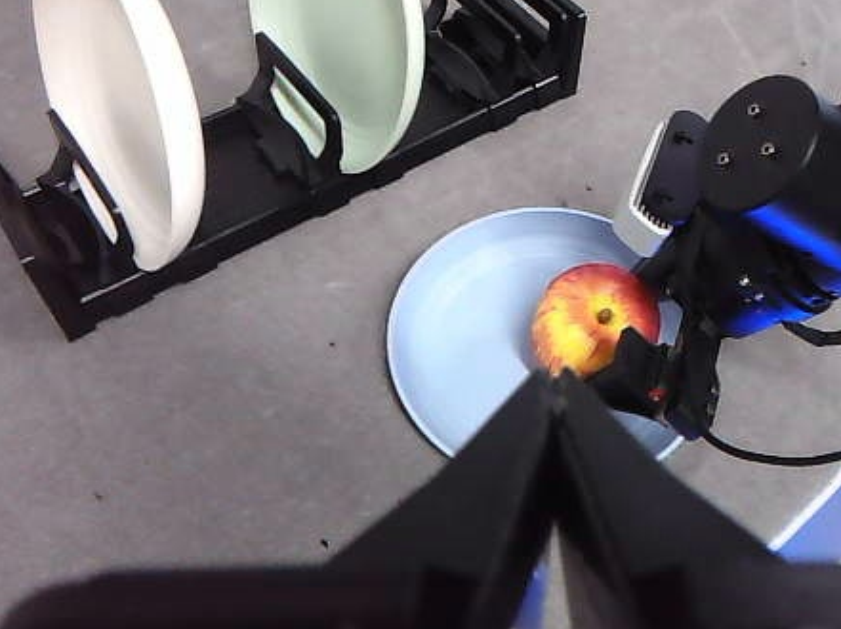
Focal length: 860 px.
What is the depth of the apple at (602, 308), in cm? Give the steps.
Actual size ≈ 7.7 cm
Endpoints: (532, 348), (646, 285)
Size in the image = √((646 − 532)² + (348 − 285)²) = 130 px
Depth = focal length × actual size / size in the image = 860 × 7.7 / 130 = 50.9 cm
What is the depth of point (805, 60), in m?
0.743
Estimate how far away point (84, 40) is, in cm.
53.8
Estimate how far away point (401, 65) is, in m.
0.535
